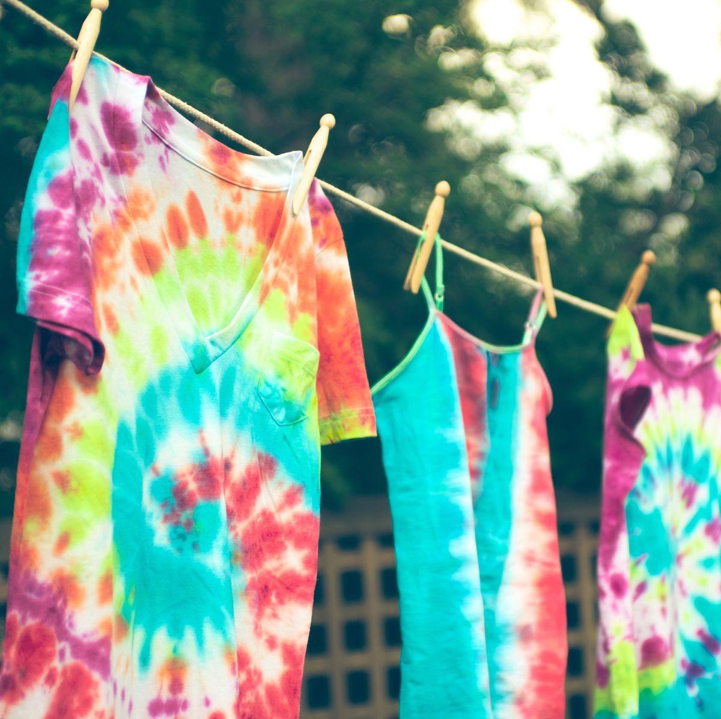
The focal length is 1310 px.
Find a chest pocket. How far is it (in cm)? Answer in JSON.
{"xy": [288, 378], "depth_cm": 111.4}
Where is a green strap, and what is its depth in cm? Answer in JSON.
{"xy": [439, 276], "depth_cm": 129.5}
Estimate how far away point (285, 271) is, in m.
1.130
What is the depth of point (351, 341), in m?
1.215
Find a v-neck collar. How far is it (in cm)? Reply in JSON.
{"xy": [228, 169], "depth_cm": 112.4}
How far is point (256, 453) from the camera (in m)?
1.099
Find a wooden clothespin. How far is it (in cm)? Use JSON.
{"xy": [429, 238], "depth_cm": 129.3}
